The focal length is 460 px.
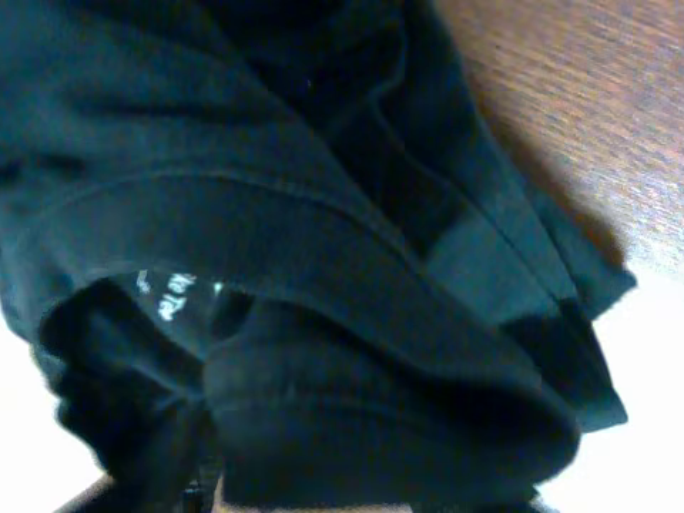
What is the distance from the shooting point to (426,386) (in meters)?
0.079

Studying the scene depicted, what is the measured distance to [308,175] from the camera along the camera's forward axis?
0.081 m

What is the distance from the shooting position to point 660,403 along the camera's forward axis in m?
0.143

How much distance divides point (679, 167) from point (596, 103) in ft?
0.084

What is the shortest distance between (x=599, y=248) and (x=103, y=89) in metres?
0.128

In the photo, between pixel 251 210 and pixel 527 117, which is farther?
pixel 527 117

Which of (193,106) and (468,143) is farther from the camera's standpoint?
(468,143)

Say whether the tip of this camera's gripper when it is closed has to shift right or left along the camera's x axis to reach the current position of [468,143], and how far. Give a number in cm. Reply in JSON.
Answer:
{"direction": "right", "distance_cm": 3.7}

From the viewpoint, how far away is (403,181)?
0.366 ft

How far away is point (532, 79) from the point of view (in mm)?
119

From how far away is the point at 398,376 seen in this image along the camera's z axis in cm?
7.8

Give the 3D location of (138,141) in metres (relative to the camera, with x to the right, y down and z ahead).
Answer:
(-0.038, -0.021, 0.084)

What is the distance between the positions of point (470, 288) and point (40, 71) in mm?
107

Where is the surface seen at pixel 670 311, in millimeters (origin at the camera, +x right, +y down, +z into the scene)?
(90, 15, 132)

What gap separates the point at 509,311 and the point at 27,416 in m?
0.248

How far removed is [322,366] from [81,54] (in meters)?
0.076

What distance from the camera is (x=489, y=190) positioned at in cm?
11.2

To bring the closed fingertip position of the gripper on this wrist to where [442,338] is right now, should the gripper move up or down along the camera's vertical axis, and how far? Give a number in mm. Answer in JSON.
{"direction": "up", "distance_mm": 21}

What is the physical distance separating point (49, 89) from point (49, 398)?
7.46 inches

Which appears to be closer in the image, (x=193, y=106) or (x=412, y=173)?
(x=193, y=106)

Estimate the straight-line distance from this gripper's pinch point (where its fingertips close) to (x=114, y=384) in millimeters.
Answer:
68

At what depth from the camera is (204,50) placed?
0.089 m

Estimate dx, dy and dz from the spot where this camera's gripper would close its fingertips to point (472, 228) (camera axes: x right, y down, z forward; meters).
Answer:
(0.038, -0.041, 0.018)

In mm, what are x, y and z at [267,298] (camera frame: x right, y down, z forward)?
(-13, 7, 78)

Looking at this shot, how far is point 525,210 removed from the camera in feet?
0.373
